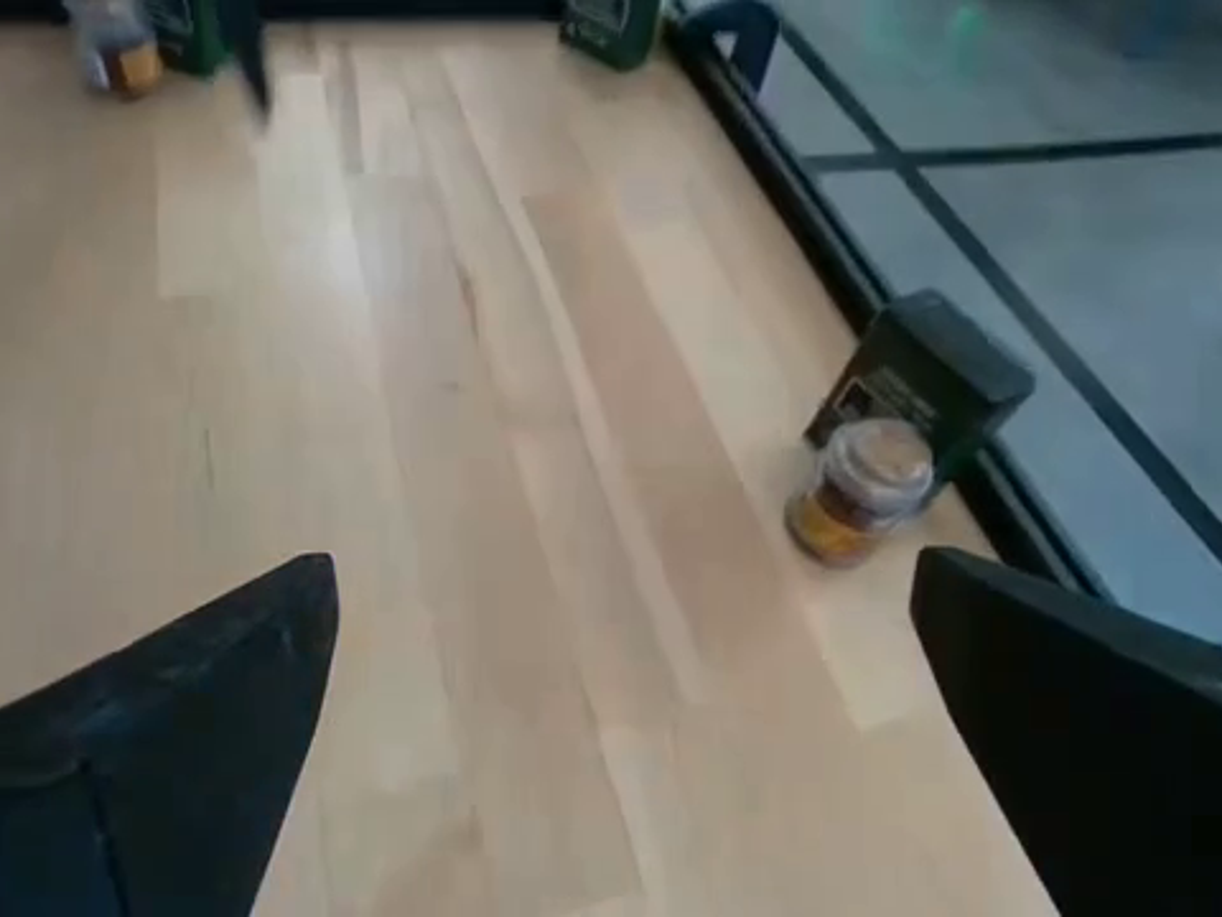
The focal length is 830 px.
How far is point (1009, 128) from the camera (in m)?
2.360
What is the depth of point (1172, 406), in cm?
173.1
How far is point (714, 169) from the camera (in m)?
0.498
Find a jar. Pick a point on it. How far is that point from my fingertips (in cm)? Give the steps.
Where the fingertips would meet: at (617, 599), depth ≈ 10.9 cm
Jar: at (864, 495), depth ≈ 30.6 cm
Forward = object depth − fingertip depth = 30.6 − 10.9 = 19.7 cm
Right of the fingertips ≈ 11.1 cm
Down from the fingertips ≈ -0.5 cm
Straight-line distance = √(forward² + right² + down²) = √(19.7² + 11.1² + (-0.5)²) = 22.6 cm
